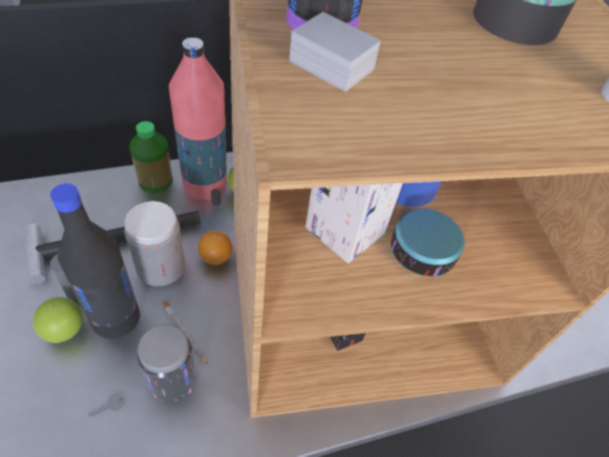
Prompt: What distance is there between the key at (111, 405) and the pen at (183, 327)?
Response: 151 mm

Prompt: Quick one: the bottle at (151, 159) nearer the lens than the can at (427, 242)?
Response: no

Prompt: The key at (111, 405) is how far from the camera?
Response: 731 mm

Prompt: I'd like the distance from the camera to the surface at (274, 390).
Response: 762 mm

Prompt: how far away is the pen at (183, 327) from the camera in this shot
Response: 811 mm

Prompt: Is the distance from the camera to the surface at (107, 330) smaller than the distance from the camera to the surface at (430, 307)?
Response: no

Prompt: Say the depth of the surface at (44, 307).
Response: 751 mm

